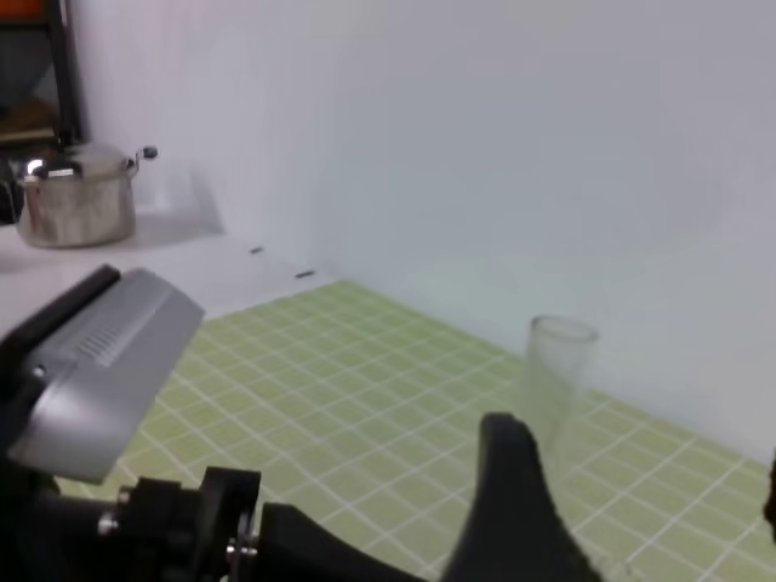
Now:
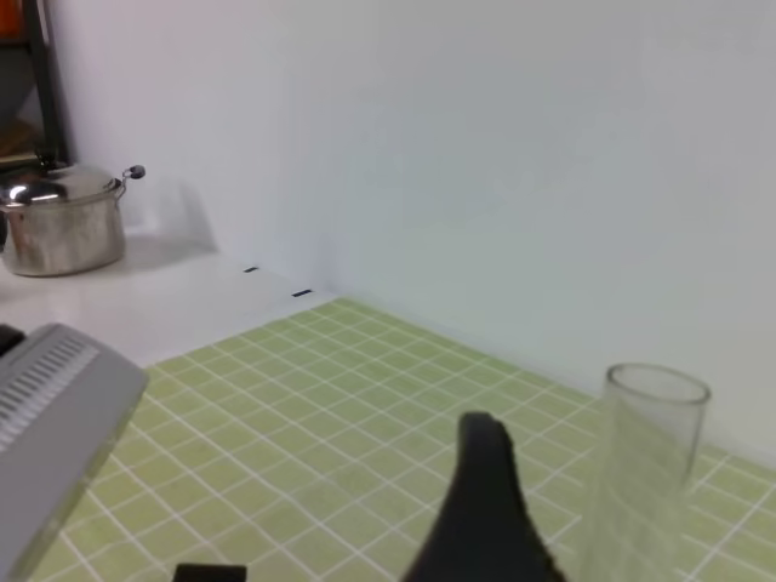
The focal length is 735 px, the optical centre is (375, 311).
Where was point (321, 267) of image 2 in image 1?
[324, 250]
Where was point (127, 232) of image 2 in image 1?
[138, 210]
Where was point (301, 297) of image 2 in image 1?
[303, 278]
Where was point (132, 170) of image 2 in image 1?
[145, 150]
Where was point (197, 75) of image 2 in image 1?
[212, 61]
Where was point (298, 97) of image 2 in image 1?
[309, 86]
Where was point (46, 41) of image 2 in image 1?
[65, 24]
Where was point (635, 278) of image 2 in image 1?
[618, 269]
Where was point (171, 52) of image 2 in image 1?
[188, 38]
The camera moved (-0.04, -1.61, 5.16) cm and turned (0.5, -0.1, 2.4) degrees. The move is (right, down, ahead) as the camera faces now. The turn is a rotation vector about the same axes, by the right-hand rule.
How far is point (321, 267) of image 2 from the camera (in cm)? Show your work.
Match in image 1: (324, 250)
Lens distortion: small
Without the rotation = (324, 250) rotated by (-0.5, 0.1, -2.4) degrees = (323, 259)
Disparity in y = 259 − 267 = -8 px, too small to triangulate
Depth by eye ≈ 109.8 cm
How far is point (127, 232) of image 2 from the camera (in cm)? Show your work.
Match in image 1: (138, 210)
Lens distortion: small
Without the rotation = (138, 210) rotated by (-0.5, 0.1, -2.4) degrees = (136, 227)
Disparity in x = 136 − 127 = 9 px, too small to triangulate
Depth by eye ≈ 141.4 cm
